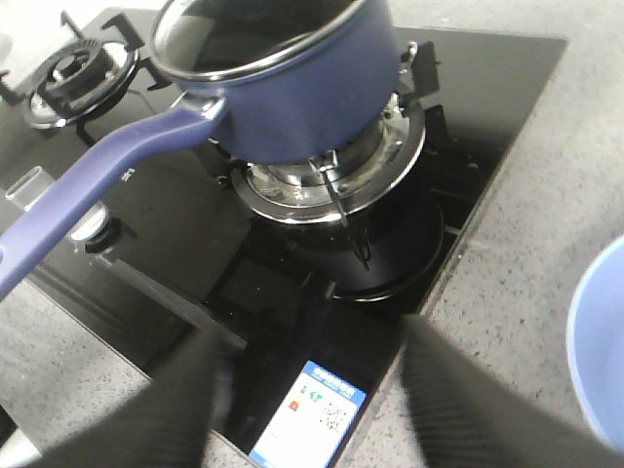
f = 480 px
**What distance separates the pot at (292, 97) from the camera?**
28.5cm

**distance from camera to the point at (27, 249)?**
19.1cm

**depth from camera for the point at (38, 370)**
38.9cm

